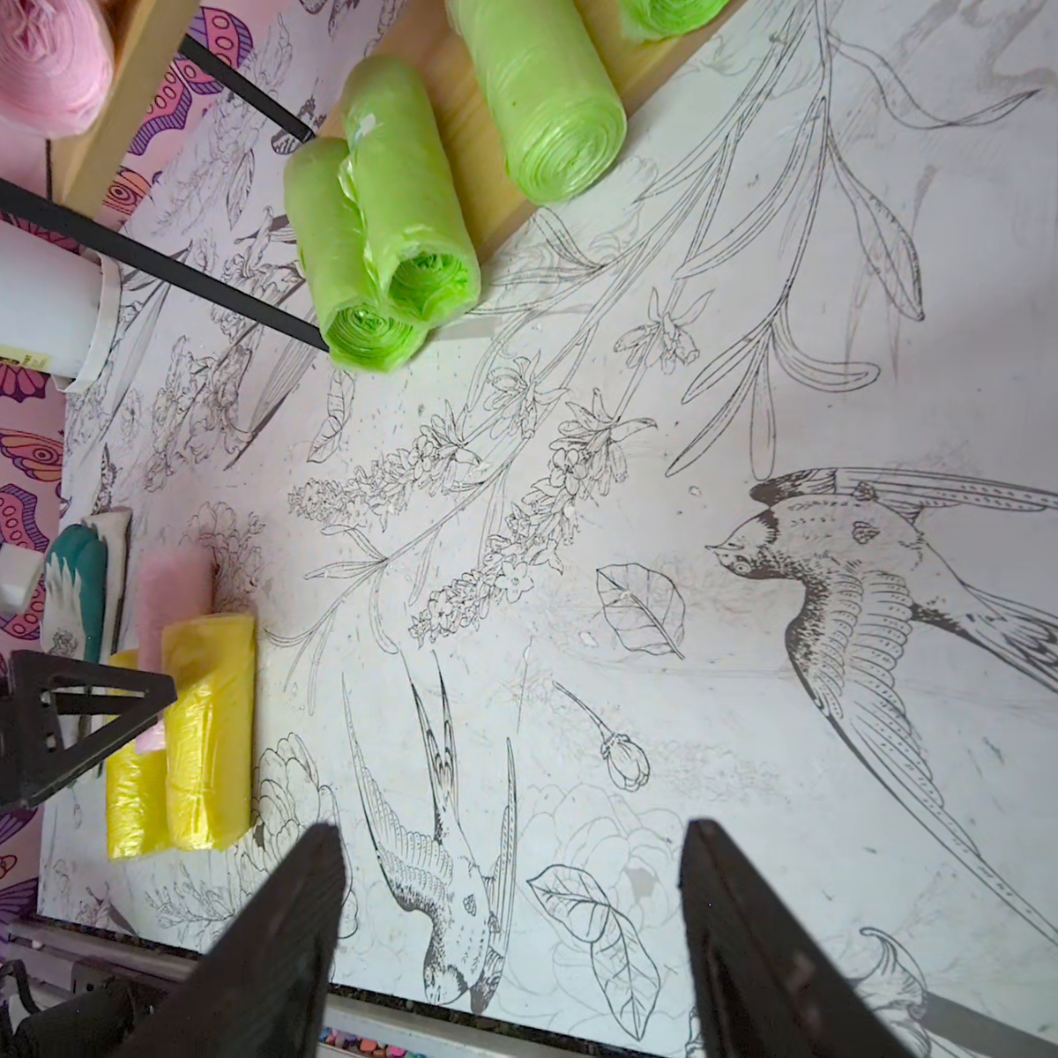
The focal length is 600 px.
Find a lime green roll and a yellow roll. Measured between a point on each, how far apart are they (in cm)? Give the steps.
Lime green roll: pixel (550, 93), depth ≈ 25.0 cm
Yellow roll: pixel (209, 644), depth ≈ 40.0 cm
Difference in the image plane ≈ 32.9 cm
Depth difference = 40.0 - 25.0 = 15.0 cm
Straight-line distance = √(difference in the image plane² + depth difference²) = √(32.9² + 15.0²) = 36.2 cm
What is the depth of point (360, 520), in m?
0.37
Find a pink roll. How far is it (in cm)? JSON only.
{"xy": [26, 53], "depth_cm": 20.3}
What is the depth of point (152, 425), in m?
0.59
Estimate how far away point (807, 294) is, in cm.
22.6
